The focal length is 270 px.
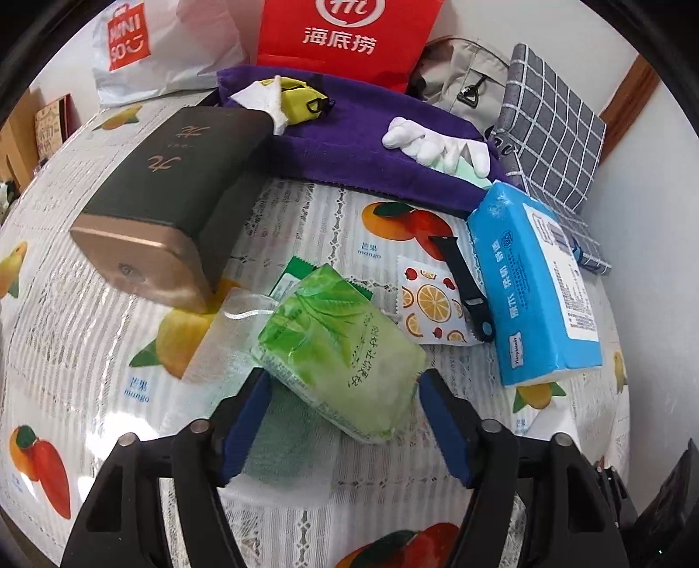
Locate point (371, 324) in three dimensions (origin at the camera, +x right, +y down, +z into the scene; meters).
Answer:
(0.012, 0.010, 0.125)

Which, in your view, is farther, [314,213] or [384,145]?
[384,145]

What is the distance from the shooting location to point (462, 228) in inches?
8.86

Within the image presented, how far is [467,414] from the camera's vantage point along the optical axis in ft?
0.258

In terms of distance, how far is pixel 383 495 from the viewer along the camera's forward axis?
4.56 inches

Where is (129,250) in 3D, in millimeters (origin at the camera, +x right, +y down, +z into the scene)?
(-92, -23, 85)

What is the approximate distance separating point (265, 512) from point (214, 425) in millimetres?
70

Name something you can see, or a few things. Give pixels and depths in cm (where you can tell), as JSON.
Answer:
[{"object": "yellow pouch", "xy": [302, 98], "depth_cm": 20.6}, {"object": "purple cloth", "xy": [350, 144]}, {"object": "sheer mesh bag", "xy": [227, 337]}, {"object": "green tissue pack", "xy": [341, 350], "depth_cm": 11.4}, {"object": "fruit-print tablecloth", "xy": [79, 306]}, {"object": "watch strap", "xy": [463, 280], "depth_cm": 19.4}]

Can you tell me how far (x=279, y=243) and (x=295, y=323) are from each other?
3.07 inches

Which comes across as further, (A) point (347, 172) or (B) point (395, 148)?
(B) point (395, 148)

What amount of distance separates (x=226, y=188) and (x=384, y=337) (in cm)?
10.4

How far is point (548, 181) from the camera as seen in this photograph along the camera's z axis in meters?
0.303

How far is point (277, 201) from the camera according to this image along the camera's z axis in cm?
18.3

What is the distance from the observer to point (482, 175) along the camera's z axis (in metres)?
0.220

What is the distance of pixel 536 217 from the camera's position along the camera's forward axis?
0.169 metres

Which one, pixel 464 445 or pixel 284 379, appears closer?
pixel 464 445

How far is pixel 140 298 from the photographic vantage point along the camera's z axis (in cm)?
12.8

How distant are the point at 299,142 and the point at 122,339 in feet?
0.573
